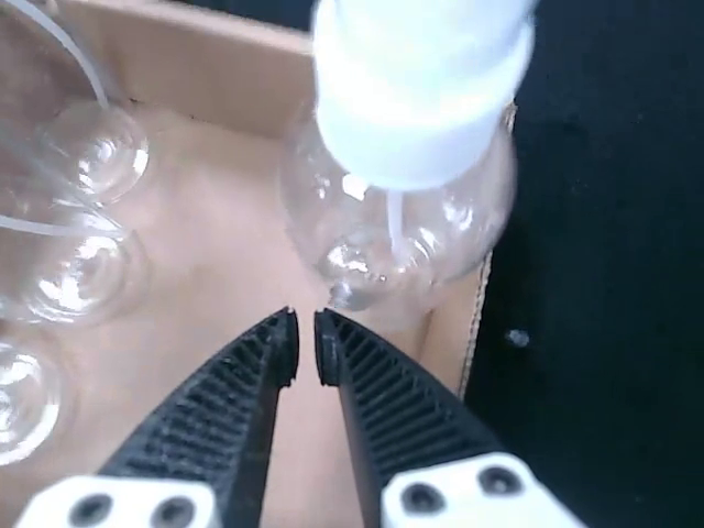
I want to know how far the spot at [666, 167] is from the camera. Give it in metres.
Seen from the camera, the spot at [666, 167] lies at a depth of 0.170 m.
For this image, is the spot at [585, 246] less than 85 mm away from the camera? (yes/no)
no
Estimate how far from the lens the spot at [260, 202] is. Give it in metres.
Looking through the camera, the spot at [260, 202] is about 0.171 m away.
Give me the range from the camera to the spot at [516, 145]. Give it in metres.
The spot at [516, 145] sits 0.173 m from the camera.
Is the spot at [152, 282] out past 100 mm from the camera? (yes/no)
yes
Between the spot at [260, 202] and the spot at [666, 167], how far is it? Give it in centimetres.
The estimated distance from the spot at [260, 202] to the spot at [666, 167] is 13.9 cm.
